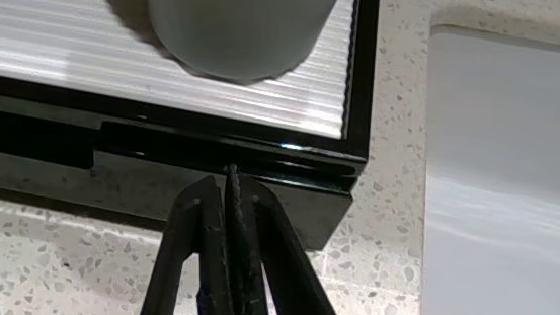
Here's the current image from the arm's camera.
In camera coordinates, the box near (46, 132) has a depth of 209 mm.
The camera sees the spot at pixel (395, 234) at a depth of 280 mm.
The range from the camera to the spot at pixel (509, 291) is 434 mm.
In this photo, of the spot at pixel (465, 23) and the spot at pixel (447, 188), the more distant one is the spot at pixel (447, 188).
